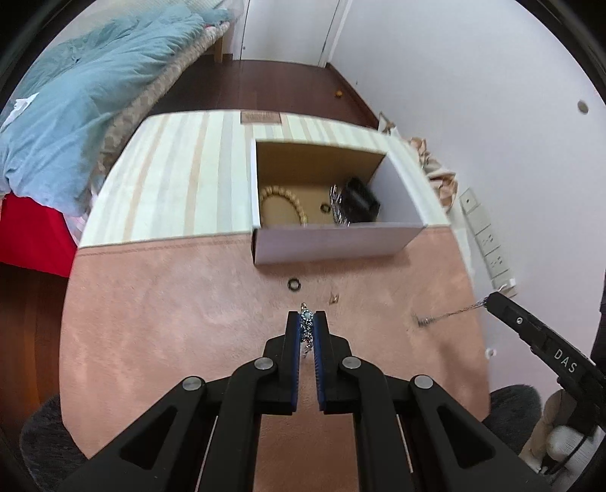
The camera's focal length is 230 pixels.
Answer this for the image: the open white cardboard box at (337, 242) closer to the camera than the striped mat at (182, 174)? yes
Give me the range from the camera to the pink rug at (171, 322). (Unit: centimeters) 19.2 centimeters
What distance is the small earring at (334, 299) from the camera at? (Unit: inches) 9.5 inches
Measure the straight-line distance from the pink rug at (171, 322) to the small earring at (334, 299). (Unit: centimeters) 16.9 centimeters
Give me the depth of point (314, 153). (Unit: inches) 10.2 inches
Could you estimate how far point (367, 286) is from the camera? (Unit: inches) 10.1 inches
